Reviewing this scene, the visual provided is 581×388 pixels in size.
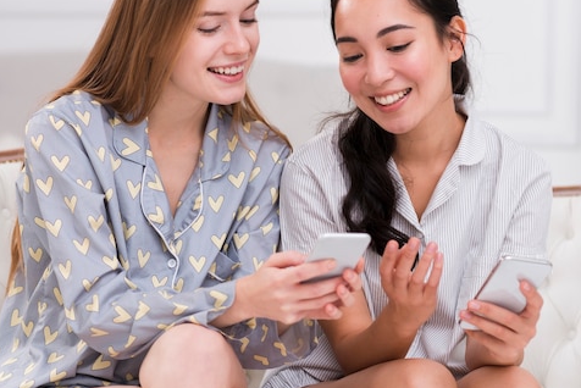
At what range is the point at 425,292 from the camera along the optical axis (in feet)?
5.90

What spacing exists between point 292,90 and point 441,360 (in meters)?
1.44

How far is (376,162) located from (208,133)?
334 millimetres

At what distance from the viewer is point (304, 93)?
10.7ft

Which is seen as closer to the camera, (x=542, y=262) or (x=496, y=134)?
(x=542, y=262)

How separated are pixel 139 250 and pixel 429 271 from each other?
540mm

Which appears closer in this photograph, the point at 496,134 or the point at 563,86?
the point at 496,134

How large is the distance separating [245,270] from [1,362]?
48cm

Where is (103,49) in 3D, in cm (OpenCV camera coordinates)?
(-36, -28, 200)

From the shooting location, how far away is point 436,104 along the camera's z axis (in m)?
2.04

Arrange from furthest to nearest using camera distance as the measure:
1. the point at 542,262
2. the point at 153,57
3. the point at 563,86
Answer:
the point at 563,86
the point at 153,57
the point at 542,262

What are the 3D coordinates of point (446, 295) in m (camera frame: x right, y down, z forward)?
(0.30, 0.20, 2.01)

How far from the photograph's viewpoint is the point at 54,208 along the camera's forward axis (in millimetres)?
1826

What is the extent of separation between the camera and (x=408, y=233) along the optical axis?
2.05 m

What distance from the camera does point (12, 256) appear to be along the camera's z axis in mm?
2078

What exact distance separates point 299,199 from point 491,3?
8.13 ft

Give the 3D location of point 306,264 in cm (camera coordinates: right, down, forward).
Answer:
(3, 11, 162)

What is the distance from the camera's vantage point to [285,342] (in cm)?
192

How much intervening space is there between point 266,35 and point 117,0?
91.5 inches

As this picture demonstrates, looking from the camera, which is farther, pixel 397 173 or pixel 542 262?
pixel 397 173

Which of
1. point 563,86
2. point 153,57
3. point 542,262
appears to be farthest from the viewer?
point 563,86

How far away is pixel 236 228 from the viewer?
2.02 meters

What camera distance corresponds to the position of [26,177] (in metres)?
1.90
